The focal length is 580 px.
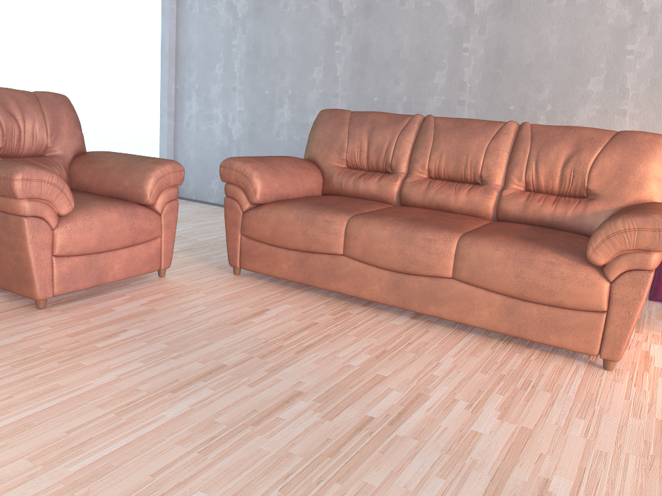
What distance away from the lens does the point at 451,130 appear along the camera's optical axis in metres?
3.28

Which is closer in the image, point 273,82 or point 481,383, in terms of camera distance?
point 481,383

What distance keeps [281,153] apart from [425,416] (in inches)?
140

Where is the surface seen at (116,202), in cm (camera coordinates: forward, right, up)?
(281, -104, 22)

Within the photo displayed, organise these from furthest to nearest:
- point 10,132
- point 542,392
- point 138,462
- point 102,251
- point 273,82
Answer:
point 273,82, point 10,132, point 102,251, point 542,392, point 138,462

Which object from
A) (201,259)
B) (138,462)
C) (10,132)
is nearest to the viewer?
(138,462)

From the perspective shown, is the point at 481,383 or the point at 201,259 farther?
the point at 201,259

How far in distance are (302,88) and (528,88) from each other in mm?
1828

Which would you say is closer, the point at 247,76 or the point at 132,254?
the point at 132,254

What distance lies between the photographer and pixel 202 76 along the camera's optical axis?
537cm

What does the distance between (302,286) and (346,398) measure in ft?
4.15

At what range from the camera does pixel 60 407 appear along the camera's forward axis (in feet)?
5.71

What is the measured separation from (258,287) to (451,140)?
1.34 metres

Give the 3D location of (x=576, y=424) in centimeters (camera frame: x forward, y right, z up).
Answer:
(189, 80, -57)

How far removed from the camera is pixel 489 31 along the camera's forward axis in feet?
13.2

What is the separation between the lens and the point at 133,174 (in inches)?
116

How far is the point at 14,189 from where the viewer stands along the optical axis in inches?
90.0

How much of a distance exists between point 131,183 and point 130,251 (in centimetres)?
35

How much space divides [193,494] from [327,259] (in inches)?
64.5

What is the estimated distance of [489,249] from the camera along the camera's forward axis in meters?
2.49

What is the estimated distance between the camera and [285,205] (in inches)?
120

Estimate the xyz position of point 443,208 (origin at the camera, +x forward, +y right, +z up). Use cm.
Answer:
(317, 61, 22)

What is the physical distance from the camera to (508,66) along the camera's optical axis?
3.99 m
